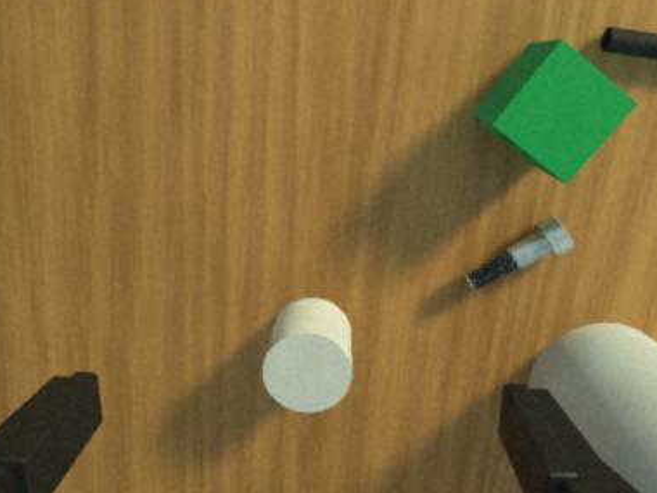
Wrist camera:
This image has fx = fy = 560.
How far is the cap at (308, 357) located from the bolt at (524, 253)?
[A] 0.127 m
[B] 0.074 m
B
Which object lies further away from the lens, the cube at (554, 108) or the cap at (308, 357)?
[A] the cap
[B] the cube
A
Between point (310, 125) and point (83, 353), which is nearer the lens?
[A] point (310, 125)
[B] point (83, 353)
A
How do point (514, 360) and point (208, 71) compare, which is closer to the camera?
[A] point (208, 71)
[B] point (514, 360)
A
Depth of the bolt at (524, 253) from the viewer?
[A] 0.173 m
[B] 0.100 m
A
